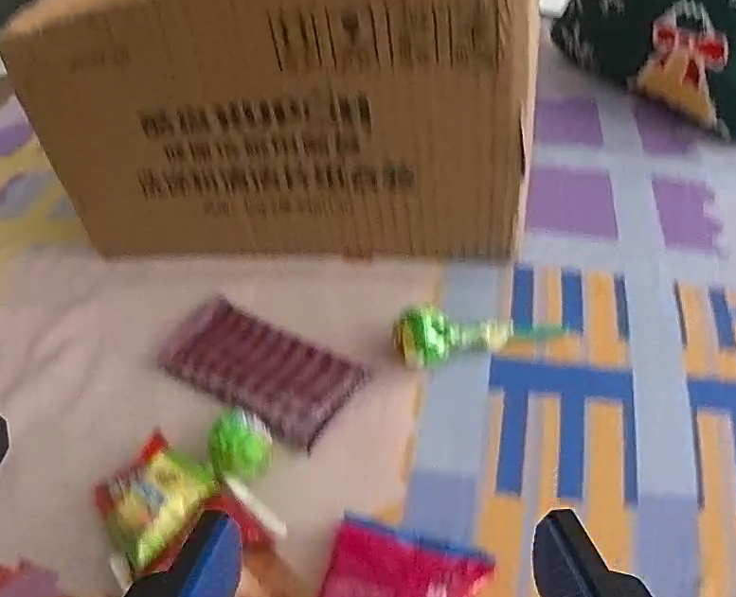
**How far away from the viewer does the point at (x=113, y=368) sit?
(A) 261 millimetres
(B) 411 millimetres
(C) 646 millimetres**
A

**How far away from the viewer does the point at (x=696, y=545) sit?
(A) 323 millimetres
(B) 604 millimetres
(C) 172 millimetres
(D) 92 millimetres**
C

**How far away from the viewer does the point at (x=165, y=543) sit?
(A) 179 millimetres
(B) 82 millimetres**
A

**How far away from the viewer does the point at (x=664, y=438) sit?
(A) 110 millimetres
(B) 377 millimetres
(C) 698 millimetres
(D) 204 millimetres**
D

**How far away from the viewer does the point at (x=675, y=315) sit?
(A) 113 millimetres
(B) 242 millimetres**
B

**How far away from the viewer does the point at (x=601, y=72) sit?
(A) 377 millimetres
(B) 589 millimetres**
A

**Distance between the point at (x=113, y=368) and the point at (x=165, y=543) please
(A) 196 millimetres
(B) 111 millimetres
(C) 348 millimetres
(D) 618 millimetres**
B

